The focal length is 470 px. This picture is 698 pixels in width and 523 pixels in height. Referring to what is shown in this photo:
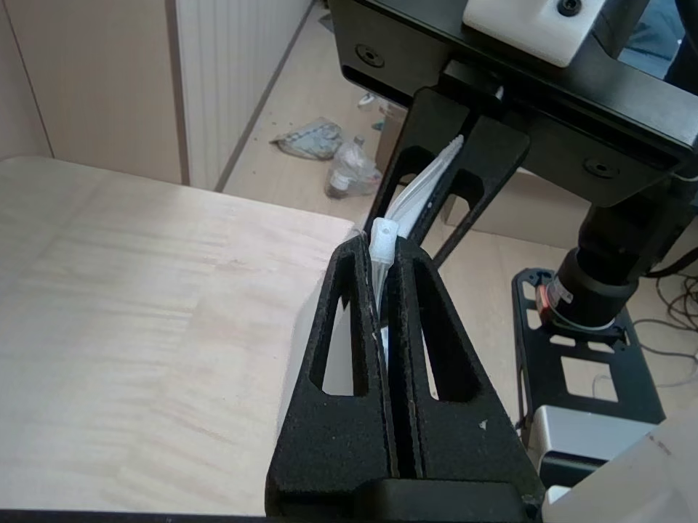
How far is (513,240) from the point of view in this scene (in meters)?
1.619

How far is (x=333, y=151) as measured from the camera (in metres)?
1.791

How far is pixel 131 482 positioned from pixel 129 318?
111mm

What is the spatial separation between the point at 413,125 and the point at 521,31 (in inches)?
1.60

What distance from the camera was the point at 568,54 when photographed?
4.97 inches

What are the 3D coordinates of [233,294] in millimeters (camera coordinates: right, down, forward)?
(-87, 25, 352)

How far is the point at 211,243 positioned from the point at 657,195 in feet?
1.325

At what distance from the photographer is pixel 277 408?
0.304m

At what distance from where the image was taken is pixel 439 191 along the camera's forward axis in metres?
0.153

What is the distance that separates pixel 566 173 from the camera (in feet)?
0.536

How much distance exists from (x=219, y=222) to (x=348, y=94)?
6.244ft

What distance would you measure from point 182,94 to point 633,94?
337 millimetres

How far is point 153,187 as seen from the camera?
0.417 meters

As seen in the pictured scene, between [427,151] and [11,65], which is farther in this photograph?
[11,65]

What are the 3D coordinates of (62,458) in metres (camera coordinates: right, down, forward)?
(-0.159, 0.110, 0.256)

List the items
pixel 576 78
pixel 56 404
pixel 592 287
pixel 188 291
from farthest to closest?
1. pixel 592 287
2. pixel 188 291
3. pixel 56 404
4. pixel 576 78

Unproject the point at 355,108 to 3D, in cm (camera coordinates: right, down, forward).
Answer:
(2.6, -66.9, 208.5)

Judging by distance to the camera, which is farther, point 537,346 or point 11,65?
point 537,346

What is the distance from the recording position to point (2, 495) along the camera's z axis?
238 millimetres

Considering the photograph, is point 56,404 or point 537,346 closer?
point 56,404

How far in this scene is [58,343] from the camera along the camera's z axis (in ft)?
0.987

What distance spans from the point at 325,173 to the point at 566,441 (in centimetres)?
141.1

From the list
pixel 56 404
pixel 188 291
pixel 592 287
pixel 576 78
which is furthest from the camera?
pixel 592 287
